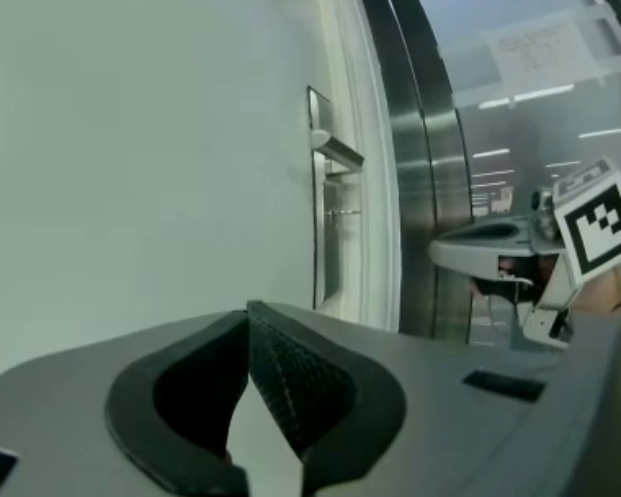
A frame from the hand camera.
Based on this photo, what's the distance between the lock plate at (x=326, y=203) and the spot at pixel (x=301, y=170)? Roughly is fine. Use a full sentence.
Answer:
Measured point to point, the lock plate at (x=326, y=203) and the spot at pixel (x=301, y=170) are 7 centimeters apart.
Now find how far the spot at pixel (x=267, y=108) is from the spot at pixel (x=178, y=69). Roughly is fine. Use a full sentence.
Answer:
The actual distance between the spot at pixel (x=178, y=69) and the spot at pixel (x=267, y=108) is close to 12 centimeters.
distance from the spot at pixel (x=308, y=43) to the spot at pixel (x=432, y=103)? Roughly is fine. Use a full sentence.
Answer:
The Euclidean distance from the spot at pixel (x=308, y=43) to the spot at pixel (x=432, y=103) measures 54 centimeters.
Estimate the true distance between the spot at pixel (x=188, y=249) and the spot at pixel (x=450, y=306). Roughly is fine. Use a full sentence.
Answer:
The 3D distance between the spot at pixel (x=188, y=249) and the spot at pixel (x=450, y=306) comes to 76 centimeters.
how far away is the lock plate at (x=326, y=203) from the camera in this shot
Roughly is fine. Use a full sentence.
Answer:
The estimated depth of the lock plate at (x=326, y=203) from the camera is 36 centimeters.
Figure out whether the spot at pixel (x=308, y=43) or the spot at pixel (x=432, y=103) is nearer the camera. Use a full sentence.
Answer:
Comparing the spot at pixel (x=432, y=103) with the spot at pixel (x=308, y=43), the nearer to the camera is the spot at pixel (x=308, y=43).
